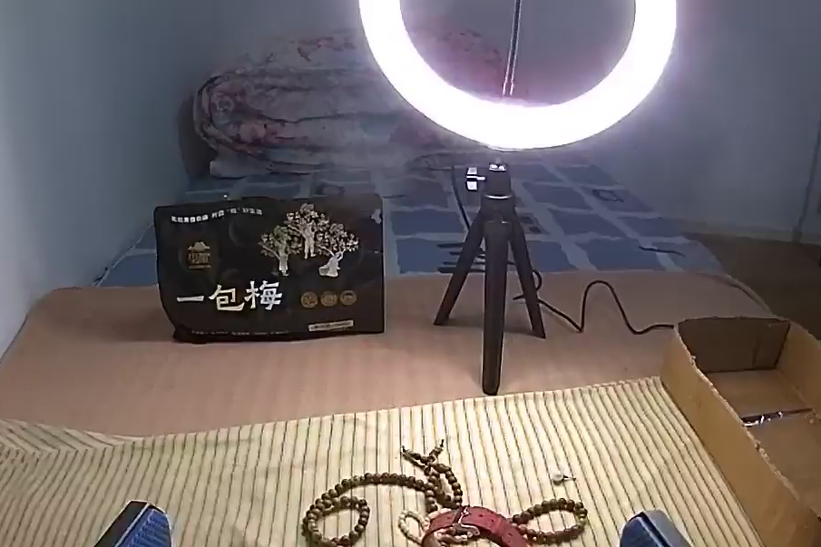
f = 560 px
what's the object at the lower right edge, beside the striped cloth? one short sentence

It's an open cardboard box.

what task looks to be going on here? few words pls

Picking up or sorting beaded accessories

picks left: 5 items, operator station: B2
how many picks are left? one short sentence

There are 5 items left to pick.

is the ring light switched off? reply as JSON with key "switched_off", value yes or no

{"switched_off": "no"}

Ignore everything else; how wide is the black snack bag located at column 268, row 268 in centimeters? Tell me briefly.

It's about 14.8cm across.

